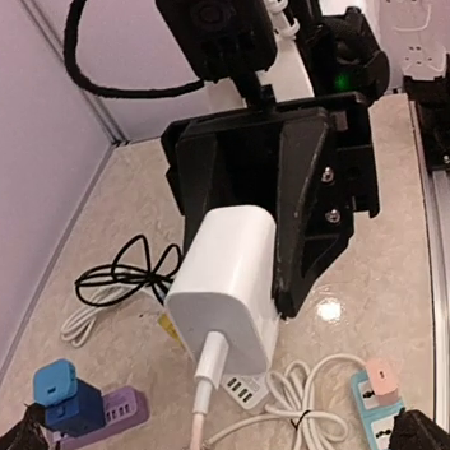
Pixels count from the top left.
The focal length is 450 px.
Q1. Sliding the charger @ (226, 277) toward the teal strip @ (379, 417)? Push it right or left, as the camera sees it?
A1. right

Q2. For someone standing behind the camera and facing the same way, is the teal strip @ (379, 417) to their left or right of the charger @ (226, 277)?
A2. right

